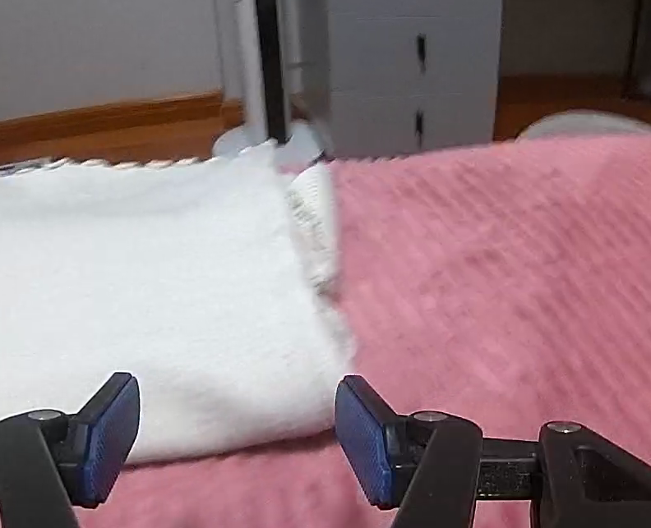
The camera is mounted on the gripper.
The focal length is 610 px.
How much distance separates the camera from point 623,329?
Roughly 0.260 m
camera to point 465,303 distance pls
Roughly 0.282 m
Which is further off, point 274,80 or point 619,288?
Point 274,80
